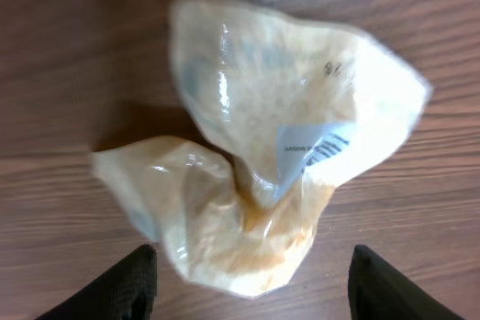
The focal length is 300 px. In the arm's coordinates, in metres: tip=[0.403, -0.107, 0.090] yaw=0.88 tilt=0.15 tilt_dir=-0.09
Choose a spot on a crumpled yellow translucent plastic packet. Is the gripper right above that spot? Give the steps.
Crumpled yellow translucent plastic packet: at (257, 164)
Where the gripper would land: (234, 126)
Offset right in the image ~ 0.007 m
Offset up in the image ~ 0.010 m, ignoring height (the point only appears below the landing spot because of the viewpoint)
Image right, in the arm's axes = (cos(yaw), sin(yaw)) = (cos(0.88), sin(0.88)) = (0.637, 0.771)
Image up, in the arm's axes = (-sin(yaw), cos(yaw)) = (-0.771, 0.637)
Move = offset right * image right + offset up * image up = 0.007 * (0.637, 0.771) + 0.010 * (-0.771, 0.637) = (-0.003, 0.012) m
New position = tip + move = (0.403, -0.107) + (-0.003, 0.012) = (0.400, -0.095) m
Length of the move = sqrt((-0.003)**2 + 0.012**2) = 0.012 m
Lined up (within 0.02 m)? 0.012 < 0.02, so yes
